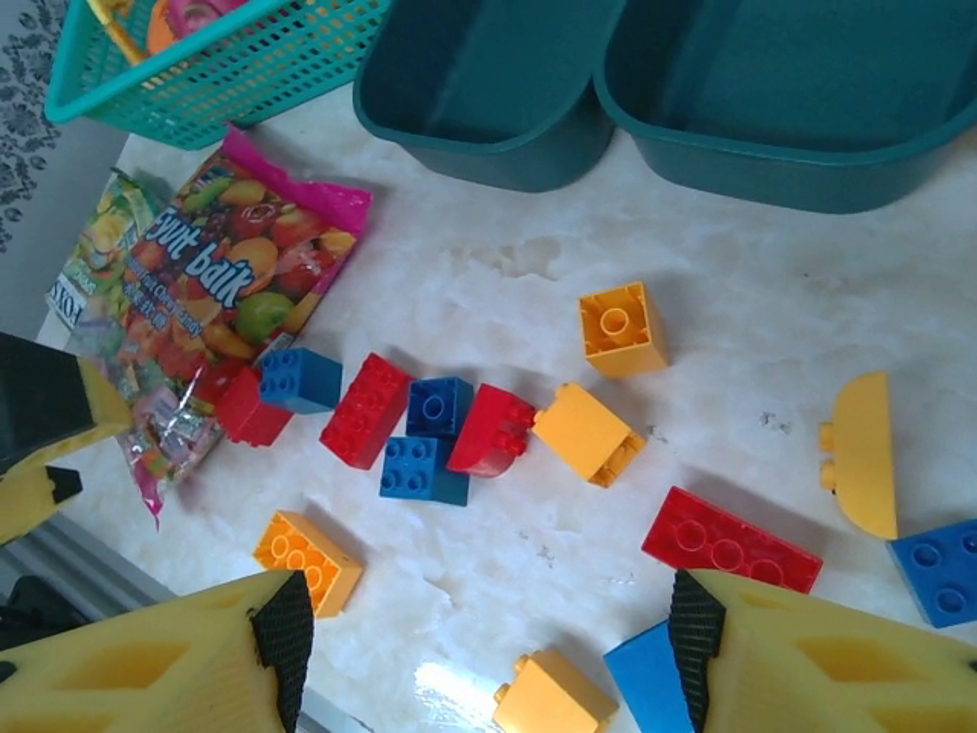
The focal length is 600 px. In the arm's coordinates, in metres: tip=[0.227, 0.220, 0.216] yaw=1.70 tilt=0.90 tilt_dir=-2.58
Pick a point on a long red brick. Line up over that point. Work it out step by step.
Long red brick: at (730, 539)
Going straight down, the gripper lands at: (704, 590)
Error right in the image ≈ 0.016 m
Error up in the image ≈ 0.019 m
Image right, in the arm's axes = (cos(yaw), sin(yaw)) = (cos(1.70), sin(1.70)) = (-0.129, 0.992)
Image up, in the arm's axes = (-sin(yaw), cos(yaw)) = (-0.992, -0.129)
Move = error right × image right + error up × image up = 0.016 × (-0.129, 0.992) + 0.019 × (-0.992, -0.129) = (-0.021, 0.013) m
New position = tip + move = (0.227, 0.220) + (-0.021, 0.013) = (0.206, 0.233) m
Distance to move = √((-0.021)² + 0.013²) = 0.025 m
Lined up before the move (within 0.02 m)? 0.025 ≥ 0.02, so no
